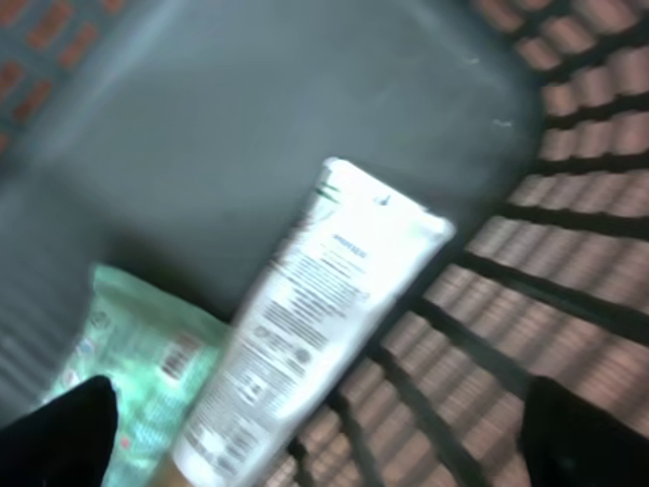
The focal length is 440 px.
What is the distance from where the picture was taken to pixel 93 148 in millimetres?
250

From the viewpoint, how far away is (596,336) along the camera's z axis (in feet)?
0.481

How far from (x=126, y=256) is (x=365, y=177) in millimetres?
148

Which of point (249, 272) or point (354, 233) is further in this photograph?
point (249, 272)

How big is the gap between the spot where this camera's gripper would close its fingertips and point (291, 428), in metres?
0.157

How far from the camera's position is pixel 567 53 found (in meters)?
0.222

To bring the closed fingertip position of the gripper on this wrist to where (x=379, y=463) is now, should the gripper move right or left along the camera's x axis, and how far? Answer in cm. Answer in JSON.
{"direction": "right", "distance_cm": 2.7}

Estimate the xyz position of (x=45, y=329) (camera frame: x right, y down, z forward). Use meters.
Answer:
(-0.167, 0.051, 0.255)

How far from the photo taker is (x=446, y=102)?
26.4 cm

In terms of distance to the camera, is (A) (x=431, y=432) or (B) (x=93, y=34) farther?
(B) (x=93, y=34)

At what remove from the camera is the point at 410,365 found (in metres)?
0.220

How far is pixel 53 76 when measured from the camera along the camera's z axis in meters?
0.222

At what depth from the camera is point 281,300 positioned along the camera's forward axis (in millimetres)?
236

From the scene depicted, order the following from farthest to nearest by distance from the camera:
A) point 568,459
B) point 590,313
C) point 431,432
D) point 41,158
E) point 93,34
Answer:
point 41,158 → point 93,34 → point 431,432 → point 590,313 → point 568,459

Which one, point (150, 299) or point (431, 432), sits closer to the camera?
point (431, 432)

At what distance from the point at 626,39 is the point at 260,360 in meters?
0.227

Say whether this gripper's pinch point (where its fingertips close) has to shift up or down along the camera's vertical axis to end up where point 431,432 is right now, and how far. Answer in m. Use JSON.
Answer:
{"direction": "down", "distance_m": 0.042}

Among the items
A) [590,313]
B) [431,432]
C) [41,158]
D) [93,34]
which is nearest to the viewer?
[590,313]

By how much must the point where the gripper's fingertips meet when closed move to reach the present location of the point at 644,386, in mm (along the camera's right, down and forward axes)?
(93, 6, 28)

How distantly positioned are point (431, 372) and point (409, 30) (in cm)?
19.3

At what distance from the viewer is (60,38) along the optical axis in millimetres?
209

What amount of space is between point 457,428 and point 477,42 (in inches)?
8.27

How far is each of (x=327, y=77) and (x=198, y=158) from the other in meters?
0.090

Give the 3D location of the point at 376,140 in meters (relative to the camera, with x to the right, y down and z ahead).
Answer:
(0.031, -0.062, 0.263)

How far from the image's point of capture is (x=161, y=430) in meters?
0.240

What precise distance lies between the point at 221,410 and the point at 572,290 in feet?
0.577

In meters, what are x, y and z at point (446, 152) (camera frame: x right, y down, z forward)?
(0.073, -0.055, 0.266)
